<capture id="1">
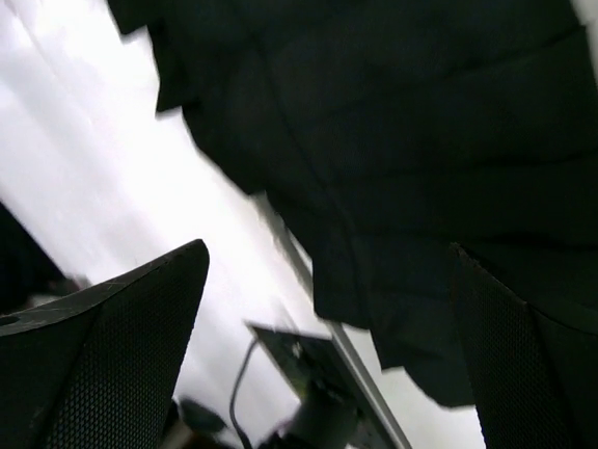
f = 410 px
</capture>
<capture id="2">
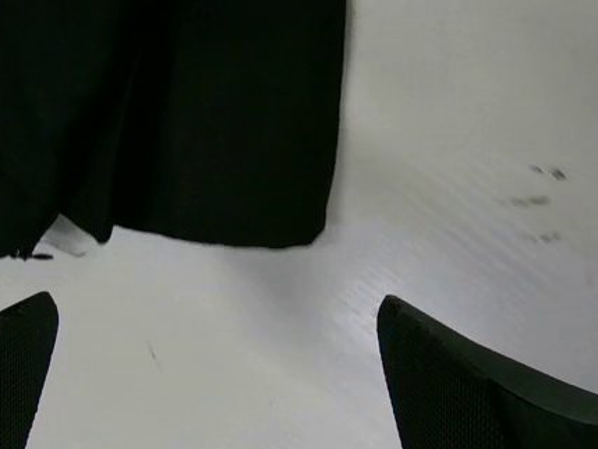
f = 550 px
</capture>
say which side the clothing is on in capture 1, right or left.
Right
